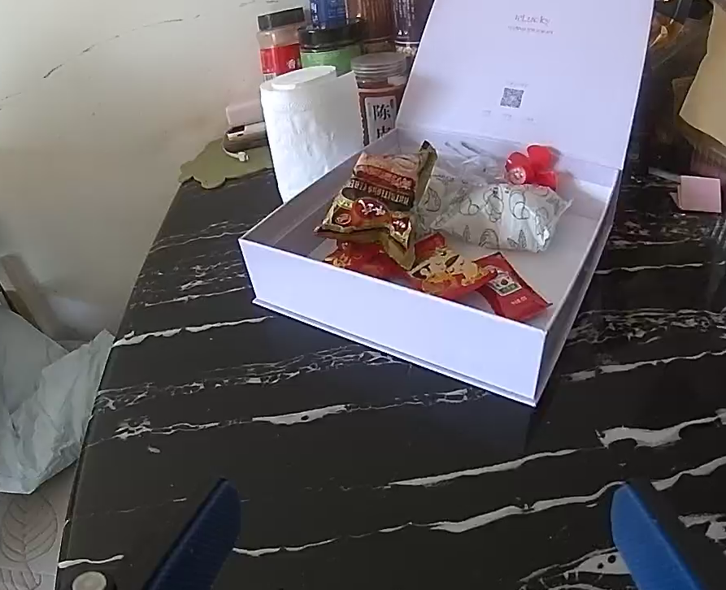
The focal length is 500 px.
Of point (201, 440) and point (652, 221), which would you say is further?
point (652, 221)

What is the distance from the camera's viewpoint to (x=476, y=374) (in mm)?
285

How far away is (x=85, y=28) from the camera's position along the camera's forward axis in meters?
0.551

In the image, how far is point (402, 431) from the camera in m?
0.276

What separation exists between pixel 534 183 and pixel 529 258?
0.074 metres

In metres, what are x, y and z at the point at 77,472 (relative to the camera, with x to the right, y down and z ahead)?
(-0.195, 0.112, 0.280)

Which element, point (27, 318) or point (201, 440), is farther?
point (27, 318)

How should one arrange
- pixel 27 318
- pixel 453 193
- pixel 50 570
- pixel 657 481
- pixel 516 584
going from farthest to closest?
pixel 27 318 > pixel 50 570 > pixel 453 193 > pixel 657 481 > pixel 516 584

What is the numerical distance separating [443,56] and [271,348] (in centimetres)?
32.7

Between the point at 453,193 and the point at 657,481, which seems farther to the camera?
the point at 453,193

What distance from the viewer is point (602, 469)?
23.4 centimetres

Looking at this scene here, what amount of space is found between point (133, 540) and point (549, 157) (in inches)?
16.43

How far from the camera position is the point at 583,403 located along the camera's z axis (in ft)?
0.885

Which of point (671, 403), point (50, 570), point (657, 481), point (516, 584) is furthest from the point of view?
point (50, 570)

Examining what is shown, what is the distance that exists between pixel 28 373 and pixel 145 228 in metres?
0.310

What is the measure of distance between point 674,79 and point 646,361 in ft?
1.331

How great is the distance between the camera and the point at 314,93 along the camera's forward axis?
40.4 centimetres

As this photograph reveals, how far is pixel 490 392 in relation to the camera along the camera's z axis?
287 mm

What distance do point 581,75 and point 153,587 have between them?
1.504 ft

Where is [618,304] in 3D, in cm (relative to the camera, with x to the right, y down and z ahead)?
(18.5, 0.4, 33.0)

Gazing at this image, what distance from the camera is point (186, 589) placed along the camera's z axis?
0.078m

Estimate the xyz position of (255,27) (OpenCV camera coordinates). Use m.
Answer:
(-0.152, -0.358, 0.591)

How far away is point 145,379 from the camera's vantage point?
336 millimetres
